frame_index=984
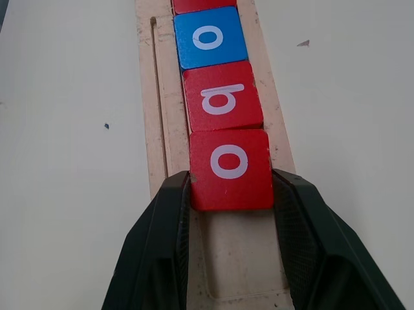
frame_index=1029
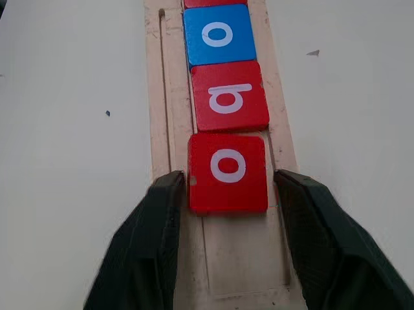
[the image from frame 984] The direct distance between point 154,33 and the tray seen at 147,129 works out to 51 millimetres.
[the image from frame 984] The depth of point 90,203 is 113 millimetres.
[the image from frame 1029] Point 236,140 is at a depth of 98 millimetres.
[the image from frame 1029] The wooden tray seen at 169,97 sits 112 millimetres from the camera.
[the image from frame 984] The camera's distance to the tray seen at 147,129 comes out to 111 millimetres.
